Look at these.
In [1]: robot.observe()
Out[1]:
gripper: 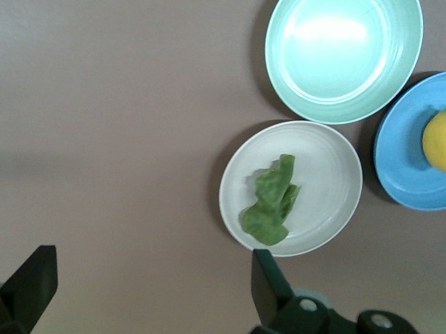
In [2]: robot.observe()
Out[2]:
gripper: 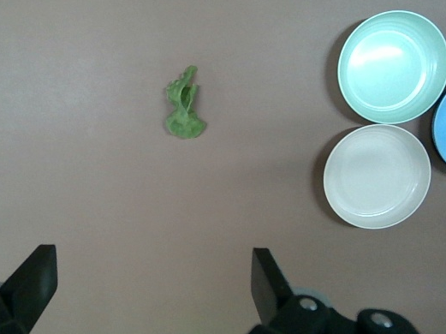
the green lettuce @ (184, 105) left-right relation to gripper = right
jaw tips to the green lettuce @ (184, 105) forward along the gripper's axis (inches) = 17.1
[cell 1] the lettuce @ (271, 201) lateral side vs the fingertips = right
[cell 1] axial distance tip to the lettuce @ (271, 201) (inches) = 10.3
